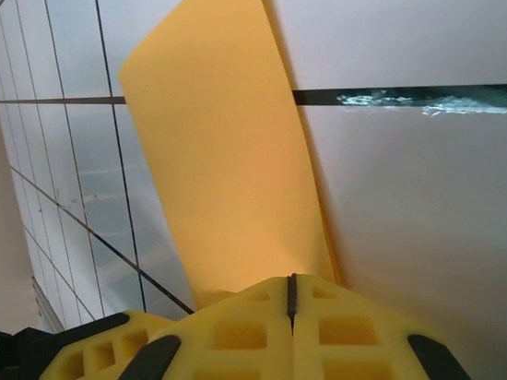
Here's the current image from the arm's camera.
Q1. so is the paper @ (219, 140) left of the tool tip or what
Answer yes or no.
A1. Yes.

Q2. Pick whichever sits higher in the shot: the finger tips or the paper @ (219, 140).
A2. The paper @ (219, 140).

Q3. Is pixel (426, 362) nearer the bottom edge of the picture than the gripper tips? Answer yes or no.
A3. Yes.

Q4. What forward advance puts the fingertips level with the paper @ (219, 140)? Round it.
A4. ~0.05 m.

